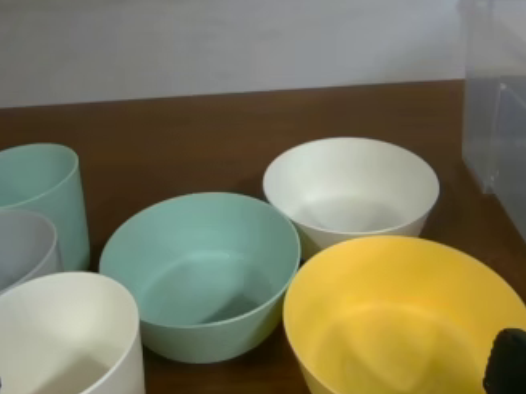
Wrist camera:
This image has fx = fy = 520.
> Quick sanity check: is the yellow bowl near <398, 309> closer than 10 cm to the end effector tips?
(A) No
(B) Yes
A
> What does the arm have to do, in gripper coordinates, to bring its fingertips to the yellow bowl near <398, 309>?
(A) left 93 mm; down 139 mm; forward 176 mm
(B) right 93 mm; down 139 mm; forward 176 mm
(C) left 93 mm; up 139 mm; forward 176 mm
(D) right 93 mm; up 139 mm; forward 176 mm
B
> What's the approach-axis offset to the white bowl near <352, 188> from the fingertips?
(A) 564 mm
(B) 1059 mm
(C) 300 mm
C
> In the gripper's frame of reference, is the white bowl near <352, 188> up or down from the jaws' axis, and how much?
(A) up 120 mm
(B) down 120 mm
B
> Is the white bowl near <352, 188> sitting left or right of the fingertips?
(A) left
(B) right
B
